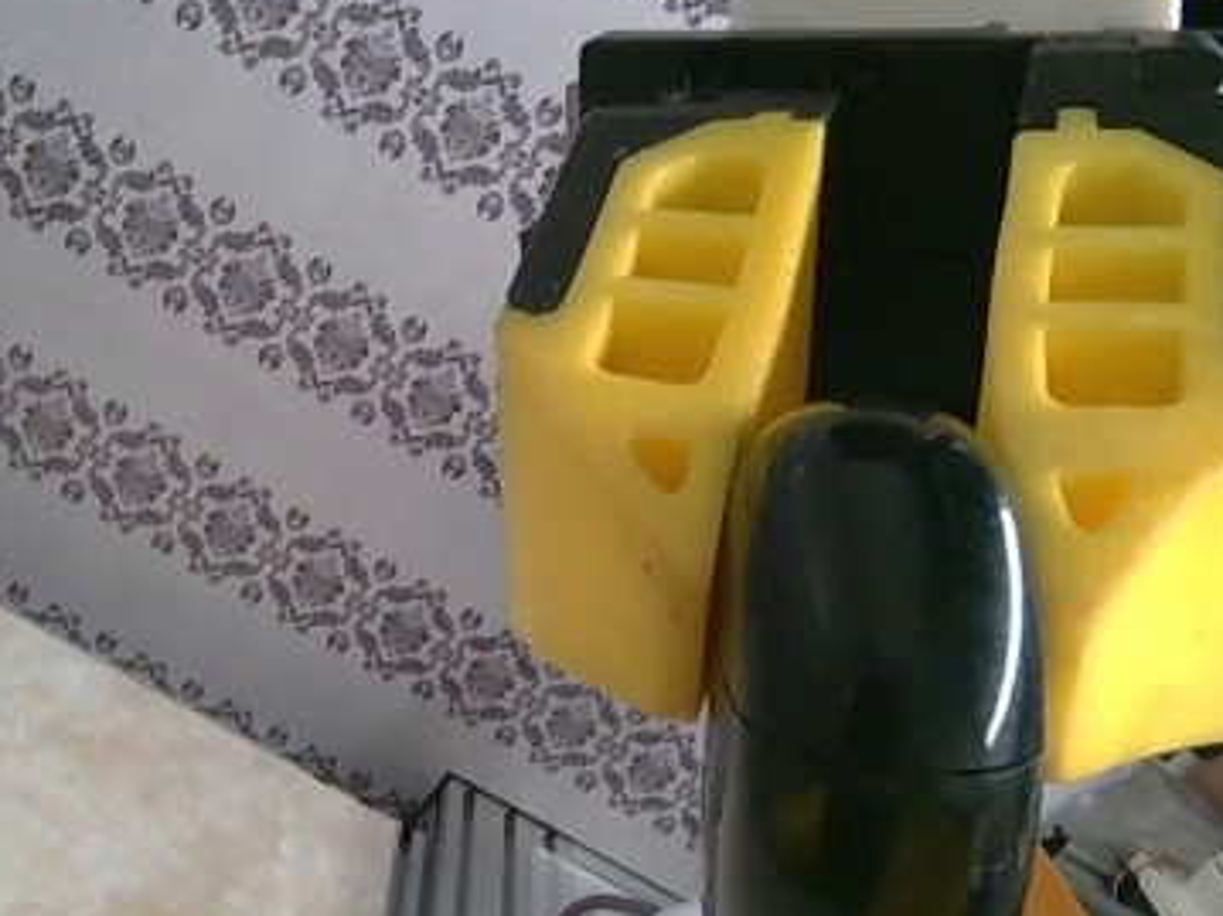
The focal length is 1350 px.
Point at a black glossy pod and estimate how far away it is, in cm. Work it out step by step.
Pixel: (867, 716)
Edges: (711, 715), (1042, 725)
Size in pixels = sqrt((1042 - 711)^2 + (725 - 715)^2) = 331 px
Real size ≈ 2.2 cm
Depth = focal length * real size / size in pixels = 1350 * 2.2 / 331 = 9.0 cm
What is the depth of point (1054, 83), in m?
0.134
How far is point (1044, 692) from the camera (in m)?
0.090
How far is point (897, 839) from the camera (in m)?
0.086
